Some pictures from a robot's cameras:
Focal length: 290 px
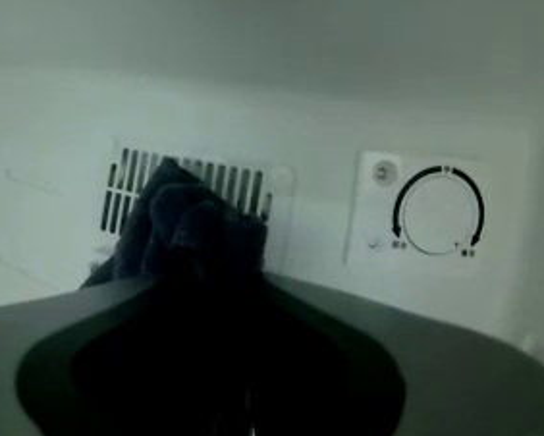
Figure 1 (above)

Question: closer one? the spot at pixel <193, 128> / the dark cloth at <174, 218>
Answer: The dark cloth at <174, 218>.

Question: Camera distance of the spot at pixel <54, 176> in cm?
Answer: Around 14.0 cm.

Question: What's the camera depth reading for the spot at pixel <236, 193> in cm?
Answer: Around 13.4 cm.

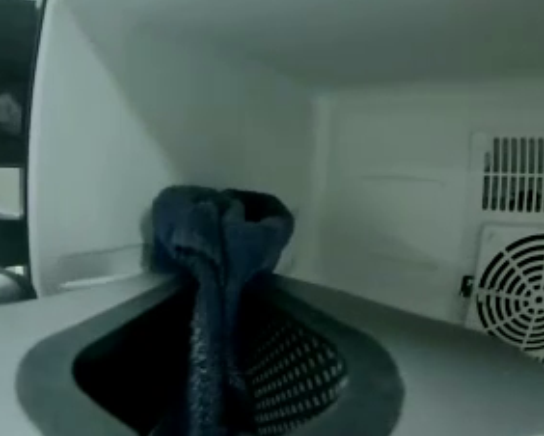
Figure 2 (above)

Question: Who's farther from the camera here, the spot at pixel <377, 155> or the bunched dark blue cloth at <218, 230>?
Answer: The spot at pixel <377, 155>.

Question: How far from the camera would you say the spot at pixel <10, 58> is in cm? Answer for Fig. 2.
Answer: Around 73.7 cm.

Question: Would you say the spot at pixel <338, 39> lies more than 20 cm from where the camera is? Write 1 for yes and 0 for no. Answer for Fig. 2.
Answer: 0

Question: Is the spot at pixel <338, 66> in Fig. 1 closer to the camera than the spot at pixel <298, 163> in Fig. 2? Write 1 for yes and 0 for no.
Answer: 1

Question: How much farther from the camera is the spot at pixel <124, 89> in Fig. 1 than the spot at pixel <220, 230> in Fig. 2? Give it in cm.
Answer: 2.3 cm.

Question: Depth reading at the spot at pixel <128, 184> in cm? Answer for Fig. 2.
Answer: Around 11.5 cm.

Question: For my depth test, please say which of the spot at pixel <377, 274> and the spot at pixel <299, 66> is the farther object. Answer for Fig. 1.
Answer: The spot at pixel <377, 274>.

